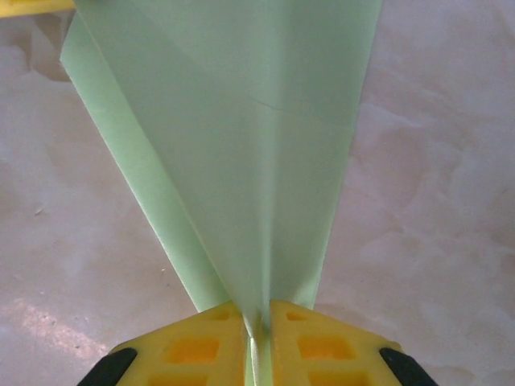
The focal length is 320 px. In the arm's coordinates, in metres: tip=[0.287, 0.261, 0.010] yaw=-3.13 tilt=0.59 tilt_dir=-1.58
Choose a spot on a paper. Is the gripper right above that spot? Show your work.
Paper: pixel (241, 161)
Where the gripper would land: (259, 315)
Offset right in the image ≈ -0.005 m
Offset up in the image ≈ 0.046 m
Image right, in the arm's axes = (cos(yaw), sin(yaw)) = (cos(-3.13), sin(-3.13)) = (-1.000, -0.012)
Image up, in the arm's axes = (-sin(yaw), cos(yaw)) = (0.012, -1.000)
Move = offset right × image right + offset up × image up = -0.005 × (-1.000, -0.012) + 0.046 × (0.012, -1.000) = (0.006, -0.046) m
New position = tip + move = (0.287, 0.261) + (0.006, -0.046) = (0.293, 0.215) m
Length of the move = √(0.006² + (-0.046)²) = 0.046 m
Lined up (within 0.02 m)? 0.046 ≥ 0.02, so no
